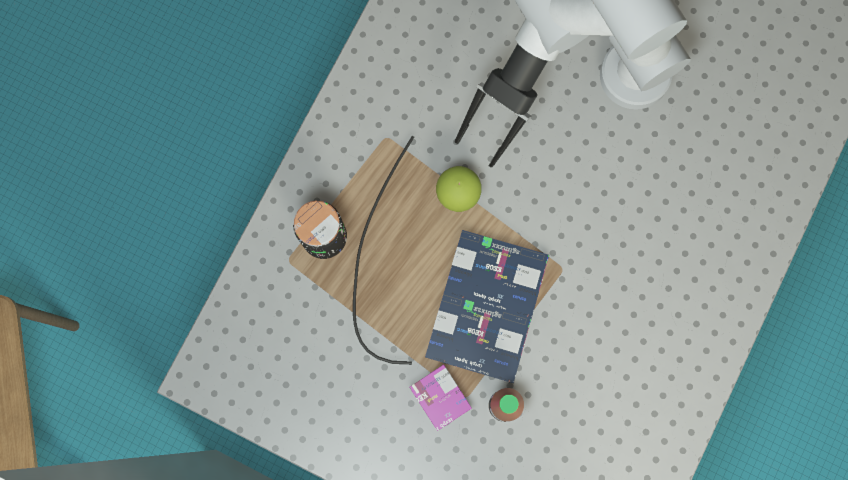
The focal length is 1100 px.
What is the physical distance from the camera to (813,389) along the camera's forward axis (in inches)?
109.87

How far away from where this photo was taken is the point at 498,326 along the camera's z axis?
1.91 metres

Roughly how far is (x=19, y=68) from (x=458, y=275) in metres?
1.62

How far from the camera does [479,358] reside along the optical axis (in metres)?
1.90

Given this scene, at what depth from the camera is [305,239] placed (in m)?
1.81

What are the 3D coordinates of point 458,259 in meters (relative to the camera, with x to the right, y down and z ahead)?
(0.060, 0.034, 1.932)

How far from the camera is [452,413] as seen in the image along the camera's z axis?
1.87 meters

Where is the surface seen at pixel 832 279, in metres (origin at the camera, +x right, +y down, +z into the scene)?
(1.049, 0.101, 2.837)

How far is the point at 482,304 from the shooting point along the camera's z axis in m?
1.92

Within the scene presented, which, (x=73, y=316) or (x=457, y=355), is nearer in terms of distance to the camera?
(x=457, y=355)

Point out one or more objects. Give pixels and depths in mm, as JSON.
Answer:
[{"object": "box", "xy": [440, 397], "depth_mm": 1875}]

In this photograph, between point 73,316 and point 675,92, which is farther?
point 73,316

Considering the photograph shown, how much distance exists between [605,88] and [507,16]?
0.23 m

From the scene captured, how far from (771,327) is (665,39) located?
4.710 ft

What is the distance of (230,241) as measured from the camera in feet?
9.41

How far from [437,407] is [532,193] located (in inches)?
16.34

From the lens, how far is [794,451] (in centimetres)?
276.5

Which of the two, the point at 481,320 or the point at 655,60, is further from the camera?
the point at 481,320
